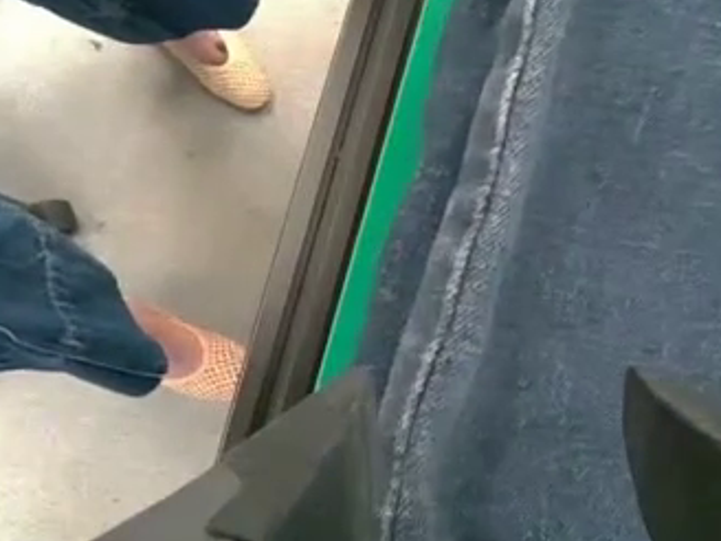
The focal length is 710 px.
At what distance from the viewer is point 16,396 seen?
97.7cm

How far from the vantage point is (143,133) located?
1.006m

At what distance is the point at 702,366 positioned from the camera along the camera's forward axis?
5.42 inches

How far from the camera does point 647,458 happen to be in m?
0.098

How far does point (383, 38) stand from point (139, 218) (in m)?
0.833

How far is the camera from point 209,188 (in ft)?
3.285

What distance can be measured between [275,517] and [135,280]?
968mm

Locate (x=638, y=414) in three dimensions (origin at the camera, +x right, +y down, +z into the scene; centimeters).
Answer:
(4.1, 2.1, 10.1)

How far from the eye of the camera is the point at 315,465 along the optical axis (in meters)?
0.069

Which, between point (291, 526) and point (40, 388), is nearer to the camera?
point (291, 526)

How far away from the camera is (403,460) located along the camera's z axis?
0.129m

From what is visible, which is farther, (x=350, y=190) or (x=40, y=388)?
(x=40, y=388)

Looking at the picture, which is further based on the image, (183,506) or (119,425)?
(119,425)

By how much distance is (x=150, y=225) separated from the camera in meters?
0.995

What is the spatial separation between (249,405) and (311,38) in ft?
2.880

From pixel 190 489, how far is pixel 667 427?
0.062 m

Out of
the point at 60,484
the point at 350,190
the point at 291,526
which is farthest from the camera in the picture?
the point at 60,484

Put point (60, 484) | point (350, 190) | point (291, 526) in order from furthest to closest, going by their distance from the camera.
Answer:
1. point (60, 484)
2. point (350, 190)
3. point (291, 526)

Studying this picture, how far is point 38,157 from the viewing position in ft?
3.260

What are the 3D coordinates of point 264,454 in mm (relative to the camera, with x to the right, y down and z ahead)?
(-9, 19, 73)

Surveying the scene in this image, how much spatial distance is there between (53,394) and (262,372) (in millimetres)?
870

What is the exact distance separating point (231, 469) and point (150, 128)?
39.28 inches

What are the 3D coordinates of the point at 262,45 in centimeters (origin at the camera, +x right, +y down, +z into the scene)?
(-13.1, -31.1, 100.4)
